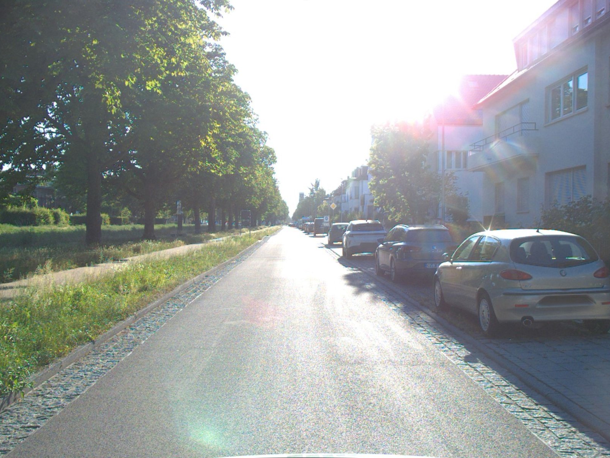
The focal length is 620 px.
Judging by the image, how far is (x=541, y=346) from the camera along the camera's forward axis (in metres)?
7.61

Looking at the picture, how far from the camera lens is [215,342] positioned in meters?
7.67

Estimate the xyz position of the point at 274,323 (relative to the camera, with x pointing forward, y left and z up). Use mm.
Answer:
(9043, 451, -1322)

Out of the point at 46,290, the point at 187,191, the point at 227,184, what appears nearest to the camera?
the point at 46,290

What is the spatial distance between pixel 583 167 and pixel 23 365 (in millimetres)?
19398

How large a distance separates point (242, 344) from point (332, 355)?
1.19 meters

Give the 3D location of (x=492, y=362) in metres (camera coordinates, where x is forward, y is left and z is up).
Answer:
(7.01, -2.13, -1.44)

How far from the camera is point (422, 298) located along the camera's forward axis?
39.2 feet

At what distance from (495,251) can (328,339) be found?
257 centimetres

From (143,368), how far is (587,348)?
513 cm

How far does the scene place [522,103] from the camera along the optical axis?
1042 inches

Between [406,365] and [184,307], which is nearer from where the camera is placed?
[406,365]

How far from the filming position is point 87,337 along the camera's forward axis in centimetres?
763

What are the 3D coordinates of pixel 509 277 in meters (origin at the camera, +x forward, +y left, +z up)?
(8.07, -2.68, -0.61)

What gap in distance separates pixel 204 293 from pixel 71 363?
20.6 ft

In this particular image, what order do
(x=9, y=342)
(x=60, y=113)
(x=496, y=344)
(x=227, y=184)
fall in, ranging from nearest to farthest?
(x=9, y=342) → (x=496, y=344) → (x=60, y=113) → (x=227, y=184)

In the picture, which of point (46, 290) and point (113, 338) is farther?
point (46, 290)

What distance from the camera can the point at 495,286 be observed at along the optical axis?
8.26 metres

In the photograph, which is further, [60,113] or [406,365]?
[60,113]

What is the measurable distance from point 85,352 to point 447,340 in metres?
4.59

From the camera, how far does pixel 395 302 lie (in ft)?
39.1

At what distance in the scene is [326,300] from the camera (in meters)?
11.8

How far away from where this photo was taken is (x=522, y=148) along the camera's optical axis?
2373 centimetres
